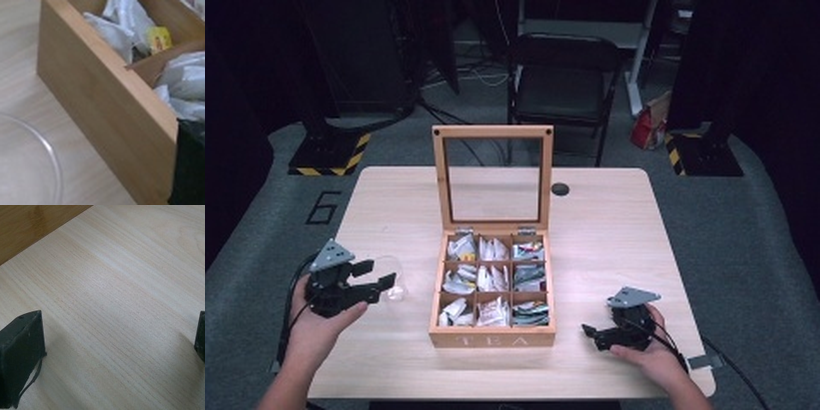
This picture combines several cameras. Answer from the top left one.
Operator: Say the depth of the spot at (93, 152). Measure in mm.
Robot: 276 millimetres
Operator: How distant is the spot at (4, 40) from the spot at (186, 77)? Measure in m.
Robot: 0.167 metres
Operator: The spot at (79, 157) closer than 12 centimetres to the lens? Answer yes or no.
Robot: no
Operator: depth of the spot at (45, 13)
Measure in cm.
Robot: 26.2 centimetres
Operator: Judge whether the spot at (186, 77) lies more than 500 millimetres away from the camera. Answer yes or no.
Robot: no
